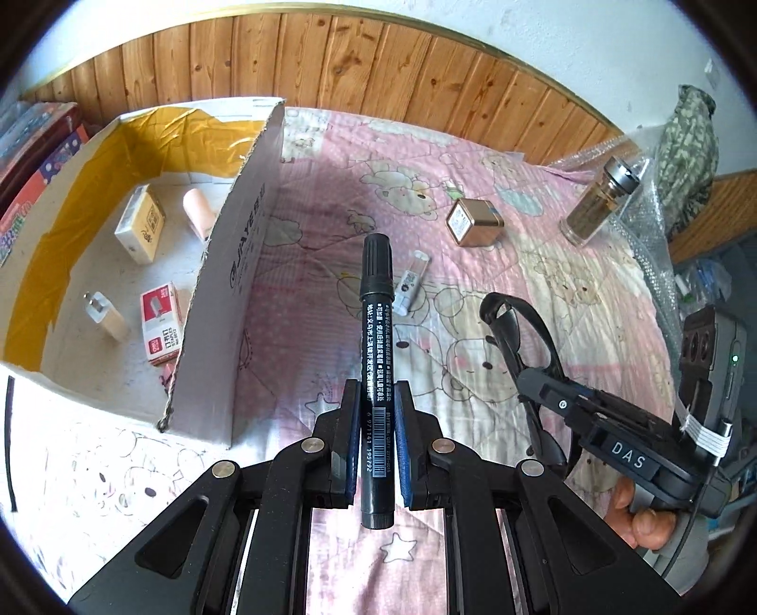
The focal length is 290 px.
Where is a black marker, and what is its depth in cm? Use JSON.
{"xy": [377, 287], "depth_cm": 12.9}
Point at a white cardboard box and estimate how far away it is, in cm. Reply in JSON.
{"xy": [240, 171], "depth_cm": 15.1}
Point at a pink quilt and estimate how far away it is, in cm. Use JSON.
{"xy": [356, 176], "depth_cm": 36.7}
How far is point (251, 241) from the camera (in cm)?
21.5
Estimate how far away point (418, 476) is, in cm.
7.0
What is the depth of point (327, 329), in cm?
25.0
